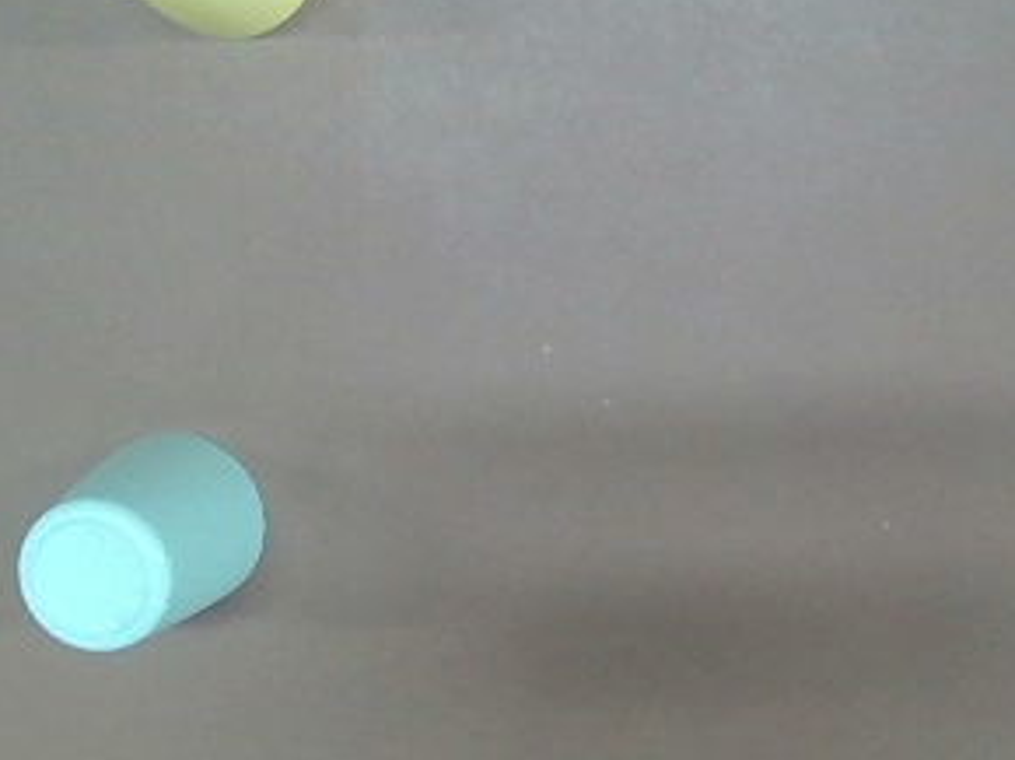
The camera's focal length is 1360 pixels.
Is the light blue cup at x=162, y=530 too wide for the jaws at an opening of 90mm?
no

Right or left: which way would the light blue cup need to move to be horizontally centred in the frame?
right

